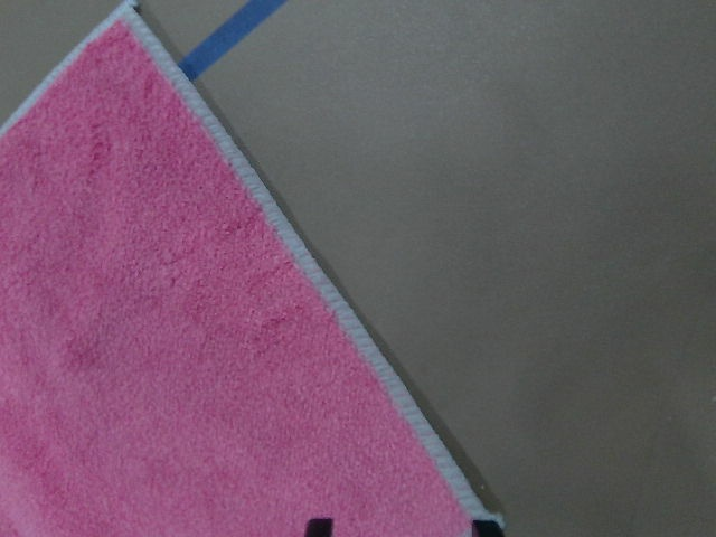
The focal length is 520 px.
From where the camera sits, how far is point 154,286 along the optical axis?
204 millimetres

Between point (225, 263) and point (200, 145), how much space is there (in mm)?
46

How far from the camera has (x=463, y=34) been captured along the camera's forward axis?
0.592 feet

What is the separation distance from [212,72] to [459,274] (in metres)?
0.12

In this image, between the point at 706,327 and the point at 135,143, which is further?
the point at 135,143

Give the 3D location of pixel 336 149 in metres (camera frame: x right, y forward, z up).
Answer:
(-0.008, 0.190, 0.043)

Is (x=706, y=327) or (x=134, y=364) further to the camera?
(x=134, y=364)

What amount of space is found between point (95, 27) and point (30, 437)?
6.89 inches

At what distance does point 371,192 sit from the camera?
0.614ft

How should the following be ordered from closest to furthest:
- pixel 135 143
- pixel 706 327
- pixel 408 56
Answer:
pixel 706 327 < pixel 408 56 < pixel 135 143

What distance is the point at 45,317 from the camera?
8.52 inches

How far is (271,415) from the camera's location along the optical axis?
19.4cm

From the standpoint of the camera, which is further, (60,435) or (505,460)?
(60,435)

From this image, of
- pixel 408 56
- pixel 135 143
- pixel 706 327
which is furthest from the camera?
pixel 135 143

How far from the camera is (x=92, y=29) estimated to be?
0.21 meters

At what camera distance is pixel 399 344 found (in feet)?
0.61

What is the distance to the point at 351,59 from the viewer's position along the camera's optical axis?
18.9 cm

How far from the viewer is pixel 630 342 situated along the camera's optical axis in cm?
16.8

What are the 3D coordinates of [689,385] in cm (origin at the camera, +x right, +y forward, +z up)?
(10.6, 16.4, -3.7)

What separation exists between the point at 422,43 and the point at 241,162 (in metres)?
0.08

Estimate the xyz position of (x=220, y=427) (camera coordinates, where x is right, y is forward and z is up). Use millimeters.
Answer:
(-52, 199, -61)

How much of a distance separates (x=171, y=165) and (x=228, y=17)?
0.06 meters
